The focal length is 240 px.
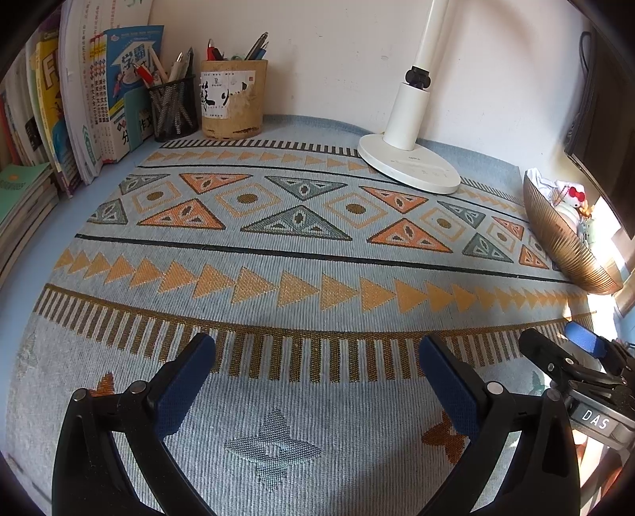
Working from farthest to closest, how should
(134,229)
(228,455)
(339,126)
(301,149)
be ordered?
1. (339,126)
2. (301,149)
3. (134,229)
4. (228,455)

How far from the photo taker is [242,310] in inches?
5.46

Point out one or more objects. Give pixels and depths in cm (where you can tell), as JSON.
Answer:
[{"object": "white cat toy", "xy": [572, 194]}, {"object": "black mesh pen cup", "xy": [173, 107]}, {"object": "ribbed bowl", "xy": [563, 234]}, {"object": "patterned cloth", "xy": [302, 253], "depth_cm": 17.4}, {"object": "tan pen holder", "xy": [233, 99], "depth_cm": 25.3}]

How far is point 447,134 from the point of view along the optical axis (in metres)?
0.361

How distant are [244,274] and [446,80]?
17.28 inches

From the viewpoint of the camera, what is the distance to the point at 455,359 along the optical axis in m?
0.079

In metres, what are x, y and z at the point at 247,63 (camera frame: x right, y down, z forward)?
(-0.086, -0.256, 0.223)

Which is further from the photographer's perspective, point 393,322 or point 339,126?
point 339,126

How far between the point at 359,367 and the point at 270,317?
0.192ft

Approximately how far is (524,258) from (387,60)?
0.352 meters

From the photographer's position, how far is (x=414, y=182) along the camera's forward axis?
0.259m

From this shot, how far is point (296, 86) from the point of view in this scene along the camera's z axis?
31.6cm

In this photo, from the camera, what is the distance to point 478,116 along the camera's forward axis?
12.58 inches

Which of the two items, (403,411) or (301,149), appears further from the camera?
(301,149)

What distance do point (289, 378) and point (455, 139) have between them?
481 mm

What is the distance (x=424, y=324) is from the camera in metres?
0.148

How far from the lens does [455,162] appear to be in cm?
37.5

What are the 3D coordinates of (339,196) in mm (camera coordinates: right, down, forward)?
(24, -67, 232)
